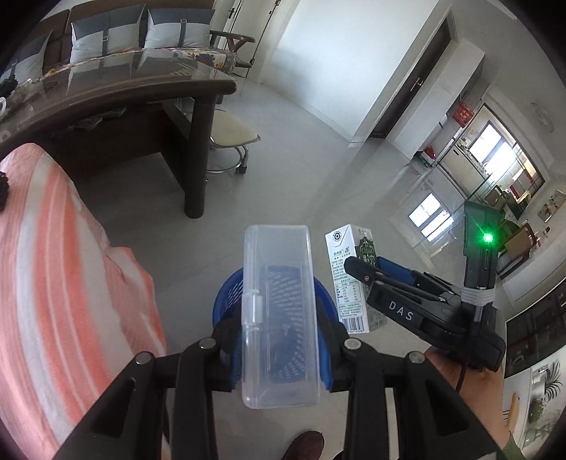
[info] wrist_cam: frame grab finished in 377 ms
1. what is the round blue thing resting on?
the grey floor
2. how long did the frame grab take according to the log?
377 ms
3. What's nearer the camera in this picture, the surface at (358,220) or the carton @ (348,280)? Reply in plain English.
Of the two, the surface at (358,220) and the carton @ (348,280), the one nearest the camera is the carton @ (348,280).
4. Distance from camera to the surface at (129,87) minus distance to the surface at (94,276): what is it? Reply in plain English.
The difference in camera distance, the surface at (129,87) minus the surface at (94,276), is 0.134m.
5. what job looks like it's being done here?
it looks like someone is using grippers to drop items into a round blue container on the floor.
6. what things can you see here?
there's a clear plastic-looking item, a white carton, a round blue thing on the floor, a striped pink cloth, a dark table, some cushions and a hand with a black device.
